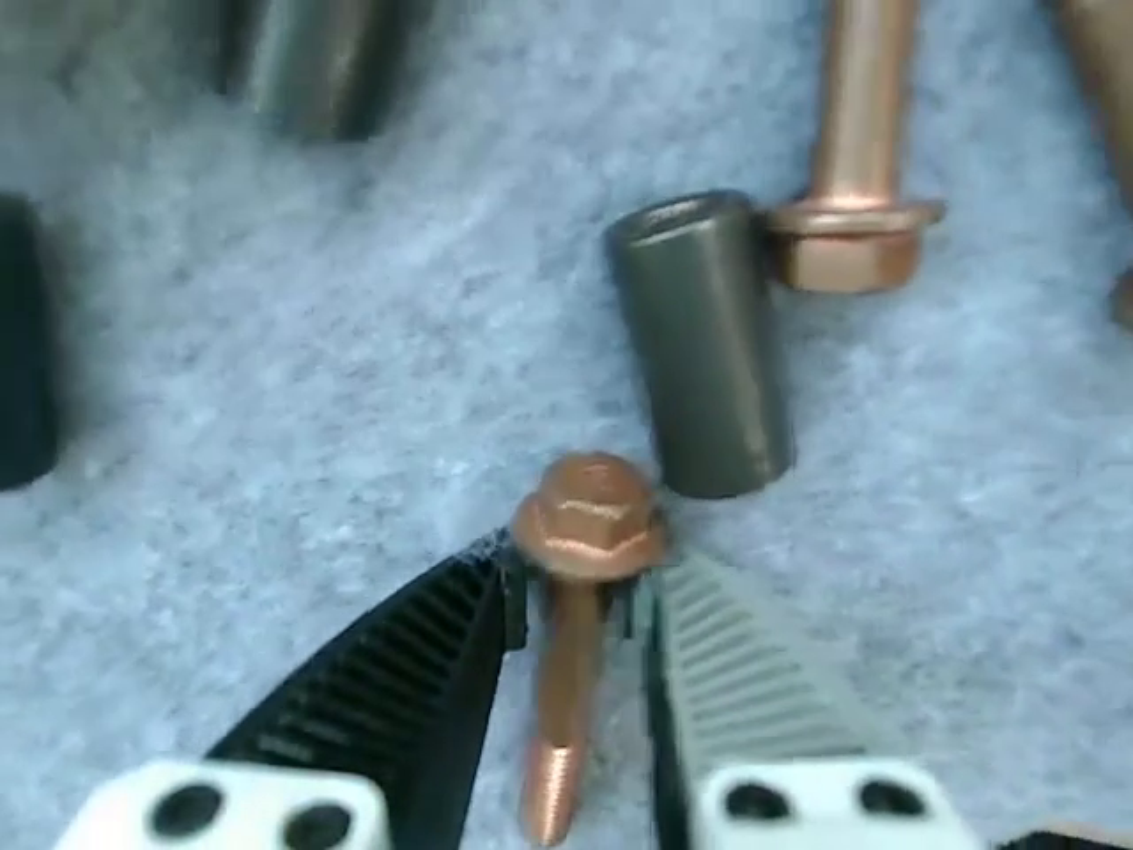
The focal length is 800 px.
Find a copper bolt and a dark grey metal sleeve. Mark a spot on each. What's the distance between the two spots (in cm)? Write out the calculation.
Copper bolt: pixel (852, 234), depth ≈ 8.5 cm
Dark grey metal sleeve: pixel (685, 257), depth ≈ 8.5 cm
Gap across the image ≈ 1.8 cm
Depth gap = 8.5 − 8.5 = 0.0 cm
Distance = √(gap across the image² + depth gap²) = √(1.8² + 0.0²) = 1.8 cm
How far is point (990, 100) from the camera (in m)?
0.092
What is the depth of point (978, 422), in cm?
10.9
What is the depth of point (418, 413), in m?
0.109
